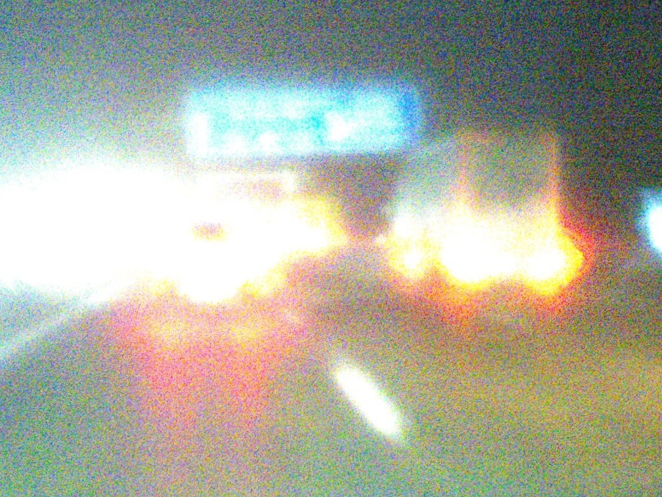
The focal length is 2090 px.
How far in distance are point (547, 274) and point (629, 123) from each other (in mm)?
4128

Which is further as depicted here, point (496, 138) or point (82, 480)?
point (496, 138)

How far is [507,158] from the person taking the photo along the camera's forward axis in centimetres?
5130

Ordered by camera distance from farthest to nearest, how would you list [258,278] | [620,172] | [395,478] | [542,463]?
1. [620,172]
2. [258,278]
3. [542,463]
4. [395,478]

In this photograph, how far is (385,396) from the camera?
61.0ft

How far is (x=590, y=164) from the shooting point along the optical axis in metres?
51.4

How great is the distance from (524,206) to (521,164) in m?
1.01

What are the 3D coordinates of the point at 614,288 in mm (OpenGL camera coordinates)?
(6910, -974, -51439)

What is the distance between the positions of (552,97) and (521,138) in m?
1.23

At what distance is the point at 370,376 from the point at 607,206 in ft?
103

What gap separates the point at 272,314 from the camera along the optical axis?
33007mm

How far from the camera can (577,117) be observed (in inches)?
2023

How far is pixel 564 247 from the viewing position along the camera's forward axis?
51.5 meters

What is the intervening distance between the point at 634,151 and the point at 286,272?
20.1 meters

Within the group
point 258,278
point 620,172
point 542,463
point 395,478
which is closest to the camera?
point 395,478

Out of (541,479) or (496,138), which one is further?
(496,138)

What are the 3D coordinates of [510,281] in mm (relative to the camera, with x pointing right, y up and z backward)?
(4395, -795, -51593)

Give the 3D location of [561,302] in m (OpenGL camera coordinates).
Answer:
(5.64, -1.30, -51.67)

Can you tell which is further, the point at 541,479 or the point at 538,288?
the point at 538,288

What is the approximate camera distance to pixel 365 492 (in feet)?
40.0

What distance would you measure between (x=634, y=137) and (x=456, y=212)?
465cm

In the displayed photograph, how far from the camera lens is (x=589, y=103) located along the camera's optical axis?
2021 inches

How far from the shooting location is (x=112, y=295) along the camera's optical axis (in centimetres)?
3290
